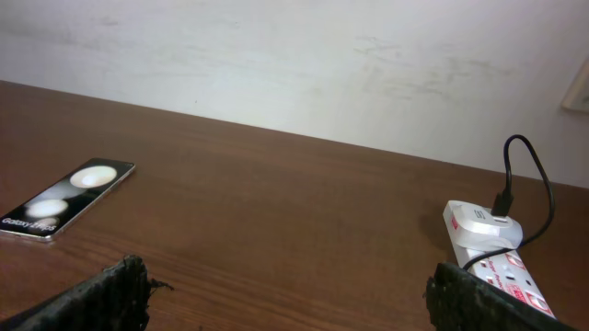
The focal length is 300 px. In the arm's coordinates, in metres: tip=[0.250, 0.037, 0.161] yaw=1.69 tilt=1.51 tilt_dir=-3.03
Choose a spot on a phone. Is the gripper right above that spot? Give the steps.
Phone: at (40, 220)
Going straight down, the gripper lands: below the image
Error right in the image ≈ -0.274 m
Error up in the image ≈ 0.196 m
Image right, in the arm's axes = (cos(yaw), sin(yaw)) = (cos(1.69), sin(1.69)) = (-0.119, 0.993)
Image up, in the arm's axes = (-sin(yaw), cos(yaw)) = (-0.993, -0.119)
Move = error right × image right + error up × image up = -0.274 × (-0.119, 0.993) + 0.196 × (-0.993, -0.119) = (-0.162, -0.295) m
Target = tip + move = (0.250, 0.037) + (-0.162, -0.295) = (0.088, -0.258) m
Distance to move = √((-0.162)² + (-0.295)²) = 0.337 m
Lined up (within 0.02 m)? 0.337 ≥ 0.02, so no
